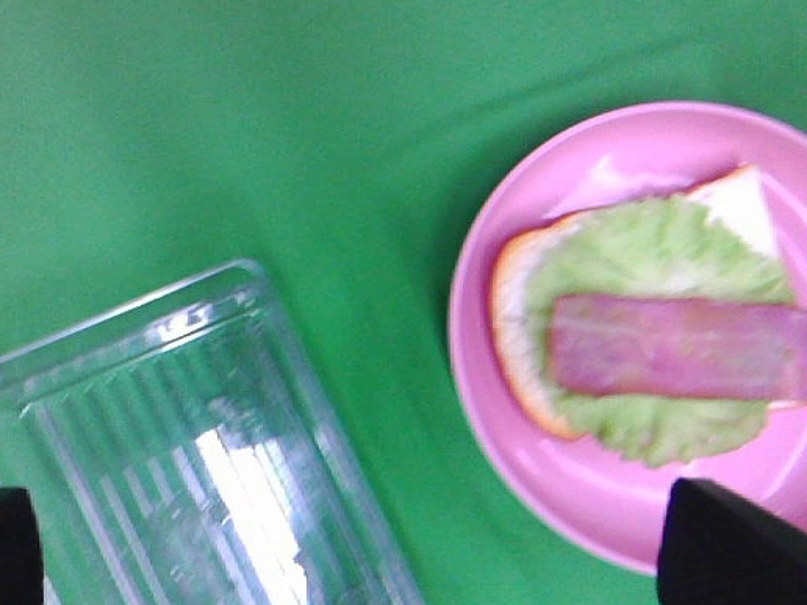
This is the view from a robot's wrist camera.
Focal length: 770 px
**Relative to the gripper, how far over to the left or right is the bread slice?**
Looks like 0.168 m to the right.

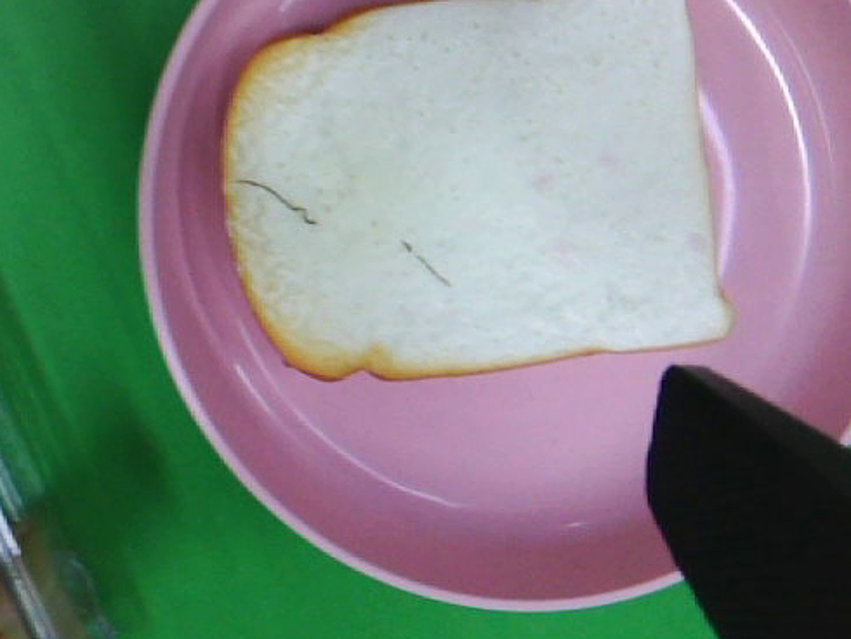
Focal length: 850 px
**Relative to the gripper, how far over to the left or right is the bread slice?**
Looks like 0.046 m to the right.

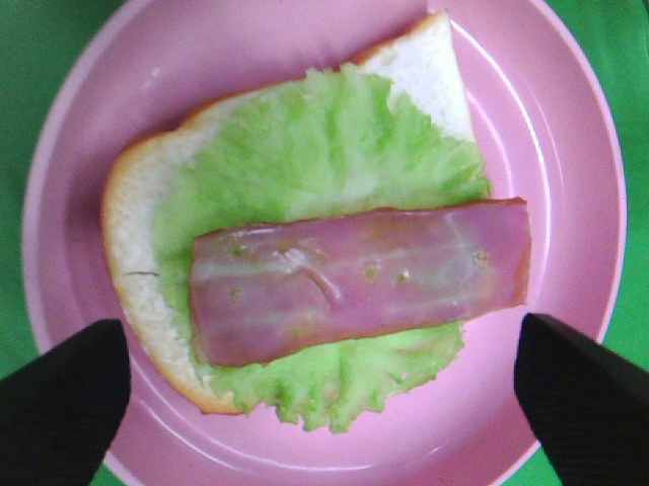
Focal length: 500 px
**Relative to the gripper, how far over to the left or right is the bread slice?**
Looks like 0.033 m to the right.

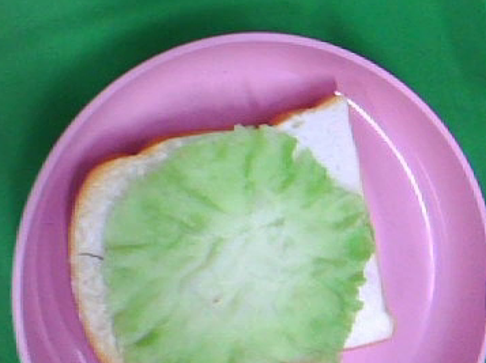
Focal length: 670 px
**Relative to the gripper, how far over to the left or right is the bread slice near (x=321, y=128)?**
Looks like 0.048 m to the right.

